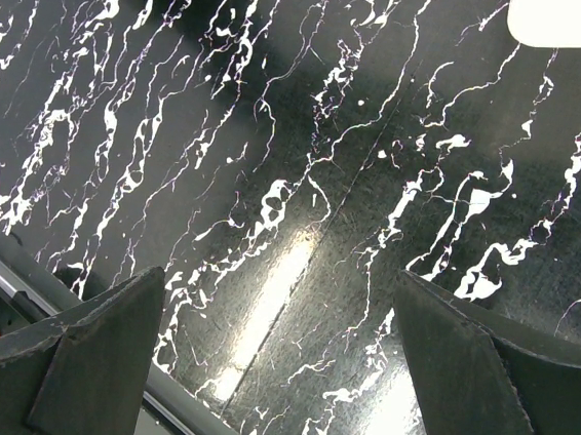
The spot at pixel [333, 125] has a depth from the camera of 342 mm.
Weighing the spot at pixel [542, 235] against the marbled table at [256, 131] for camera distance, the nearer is the spot at pixel [542, 235].
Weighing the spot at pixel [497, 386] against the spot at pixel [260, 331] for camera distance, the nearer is the spot at pixel [497, 386].
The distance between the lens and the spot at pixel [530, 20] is 303 mm.
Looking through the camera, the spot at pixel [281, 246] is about 339 mm away.
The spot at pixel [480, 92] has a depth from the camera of 307 mm.
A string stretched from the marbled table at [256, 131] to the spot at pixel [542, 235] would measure 240 mm.
